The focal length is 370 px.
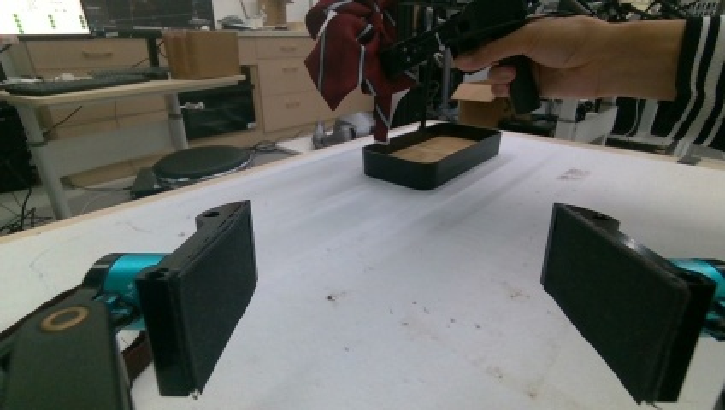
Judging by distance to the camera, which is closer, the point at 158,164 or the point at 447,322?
the point at 447,322

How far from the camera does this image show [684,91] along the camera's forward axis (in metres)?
0.25

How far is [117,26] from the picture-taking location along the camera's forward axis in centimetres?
151.8

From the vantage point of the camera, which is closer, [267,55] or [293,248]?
[293,248]

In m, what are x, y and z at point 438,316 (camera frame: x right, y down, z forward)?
(0.044, 0.065, 0.216)

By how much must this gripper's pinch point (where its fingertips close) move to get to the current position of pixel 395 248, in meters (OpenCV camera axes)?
(0.016, 0.026, 0.173)

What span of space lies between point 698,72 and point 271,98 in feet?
9.48

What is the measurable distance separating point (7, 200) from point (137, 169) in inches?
24.46

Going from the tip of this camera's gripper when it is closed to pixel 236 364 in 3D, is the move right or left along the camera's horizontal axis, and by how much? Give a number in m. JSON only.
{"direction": "left", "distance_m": 0.073}

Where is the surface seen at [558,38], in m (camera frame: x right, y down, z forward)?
(0.150, -0.128, 0.283)

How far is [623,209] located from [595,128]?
2400 mm

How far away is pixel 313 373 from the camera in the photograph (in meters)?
0.18

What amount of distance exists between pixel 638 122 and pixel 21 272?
385.2cm

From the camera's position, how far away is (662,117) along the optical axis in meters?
0.27

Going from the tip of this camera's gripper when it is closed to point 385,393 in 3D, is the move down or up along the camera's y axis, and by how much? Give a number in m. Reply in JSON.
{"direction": "down", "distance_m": 0.079}

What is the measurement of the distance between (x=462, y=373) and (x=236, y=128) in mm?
2873

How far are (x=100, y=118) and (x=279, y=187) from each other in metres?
2.03

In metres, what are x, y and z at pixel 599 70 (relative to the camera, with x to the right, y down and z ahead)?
(0.181, -0.103, 0.282)

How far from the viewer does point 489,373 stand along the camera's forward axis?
17.9 centimetres

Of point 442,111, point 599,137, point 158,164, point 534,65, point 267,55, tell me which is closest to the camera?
point 534,65

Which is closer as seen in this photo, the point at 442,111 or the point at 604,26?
the point at 604,26

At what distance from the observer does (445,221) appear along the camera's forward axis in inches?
12.93

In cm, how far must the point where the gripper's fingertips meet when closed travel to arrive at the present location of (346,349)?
10.7

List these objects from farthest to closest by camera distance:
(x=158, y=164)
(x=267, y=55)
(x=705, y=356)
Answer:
(x=267, y=55) > (x=158, y=164) > (x=705, y=356)

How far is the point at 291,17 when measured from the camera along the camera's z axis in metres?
3.02

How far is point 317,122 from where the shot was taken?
9.749 feet

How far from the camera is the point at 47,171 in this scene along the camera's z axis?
1433 mm
